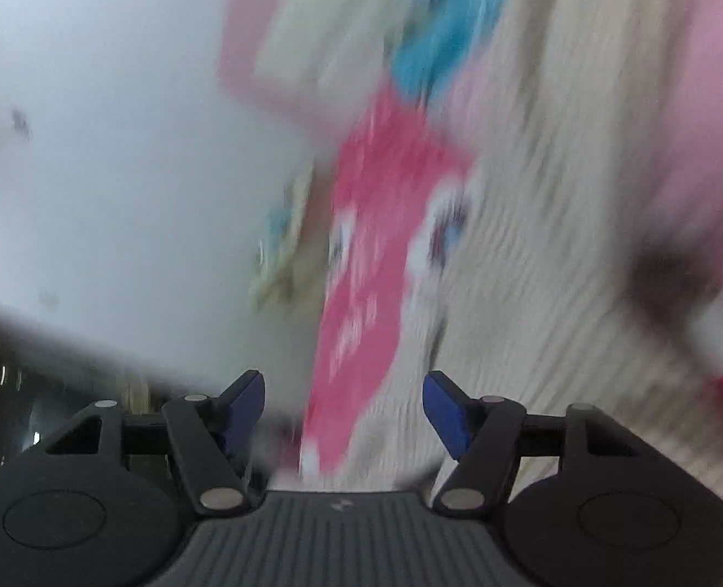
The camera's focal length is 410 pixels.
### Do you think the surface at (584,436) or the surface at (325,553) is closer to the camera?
surface at (325,553)

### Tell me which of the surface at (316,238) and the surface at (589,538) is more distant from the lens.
surface at (316,238)

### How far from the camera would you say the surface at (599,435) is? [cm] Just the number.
7.7

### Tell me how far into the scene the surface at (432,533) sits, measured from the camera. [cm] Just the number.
5.1

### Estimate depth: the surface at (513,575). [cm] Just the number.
4.2

